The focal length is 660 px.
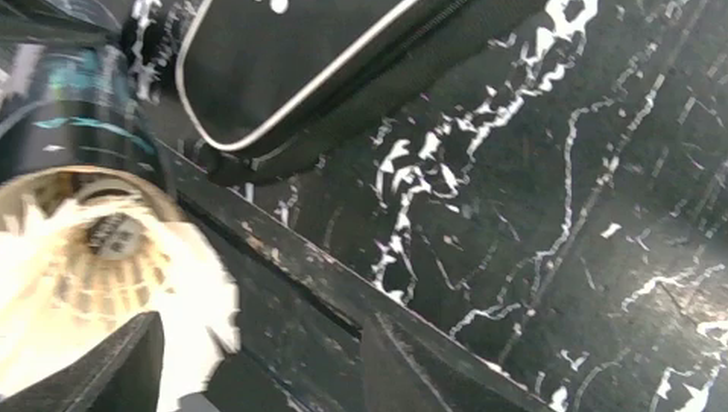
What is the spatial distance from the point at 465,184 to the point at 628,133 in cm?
8.9

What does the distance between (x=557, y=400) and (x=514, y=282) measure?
6.5 centimetres

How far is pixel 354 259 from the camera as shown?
0.438m

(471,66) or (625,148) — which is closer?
(625,148)

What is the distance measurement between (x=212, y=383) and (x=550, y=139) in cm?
32.4

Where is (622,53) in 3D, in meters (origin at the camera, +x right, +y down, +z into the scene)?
(0.124, -0.073, 0.344)

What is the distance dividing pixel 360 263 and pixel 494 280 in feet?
0.306

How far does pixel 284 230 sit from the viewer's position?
475 millimetres

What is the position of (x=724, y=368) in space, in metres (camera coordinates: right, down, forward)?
(0.159, 0.073, 0.314)

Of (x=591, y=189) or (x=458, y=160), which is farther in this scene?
(x=458, y=160)

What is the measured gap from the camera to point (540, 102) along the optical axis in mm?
367

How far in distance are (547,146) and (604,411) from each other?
137 mm

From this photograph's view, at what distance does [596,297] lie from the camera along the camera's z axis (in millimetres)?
347

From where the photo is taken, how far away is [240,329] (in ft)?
1.640

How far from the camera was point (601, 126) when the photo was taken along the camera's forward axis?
0.349m

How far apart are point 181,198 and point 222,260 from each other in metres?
0.073

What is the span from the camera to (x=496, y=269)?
37.9cm

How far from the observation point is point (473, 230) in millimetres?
387

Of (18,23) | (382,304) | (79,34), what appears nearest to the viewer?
(18,23)

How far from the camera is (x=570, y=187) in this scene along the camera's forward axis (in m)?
0.356

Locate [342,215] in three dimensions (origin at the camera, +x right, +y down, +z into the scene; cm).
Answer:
(-1.6, 0.6, 44.4)

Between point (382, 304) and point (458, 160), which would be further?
point (382, 304)

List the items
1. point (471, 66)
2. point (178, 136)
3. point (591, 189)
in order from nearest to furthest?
point (591, 189)
point (471, 66)
point (178, 136)
